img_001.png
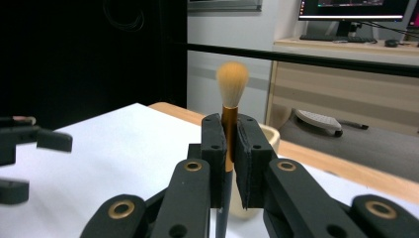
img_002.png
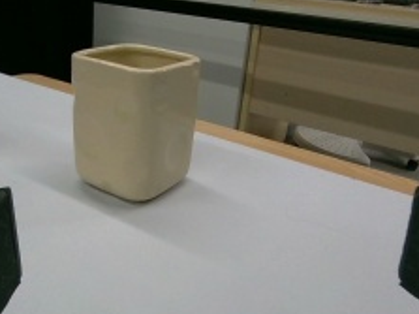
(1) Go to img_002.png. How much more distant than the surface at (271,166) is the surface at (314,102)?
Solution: ~1.08 m.
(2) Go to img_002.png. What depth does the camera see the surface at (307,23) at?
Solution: ~1.11 m.
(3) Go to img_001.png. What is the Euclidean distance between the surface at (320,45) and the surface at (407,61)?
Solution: ~0.40 m.
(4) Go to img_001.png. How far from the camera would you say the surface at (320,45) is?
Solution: ~1.22 m.
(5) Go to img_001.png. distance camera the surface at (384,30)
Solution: ~1.59 m.
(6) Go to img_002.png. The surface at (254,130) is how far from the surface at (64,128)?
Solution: ~1.36 m.
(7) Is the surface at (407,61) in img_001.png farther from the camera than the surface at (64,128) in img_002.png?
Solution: Yes.
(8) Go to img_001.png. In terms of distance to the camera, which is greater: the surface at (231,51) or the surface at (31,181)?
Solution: The surface at (231,51).
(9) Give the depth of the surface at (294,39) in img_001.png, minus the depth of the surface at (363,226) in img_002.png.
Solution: 1.15 m.
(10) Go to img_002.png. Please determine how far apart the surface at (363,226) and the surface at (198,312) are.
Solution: ~0.17 m.
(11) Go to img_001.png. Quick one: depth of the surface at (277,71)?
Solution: ~1.44 m.
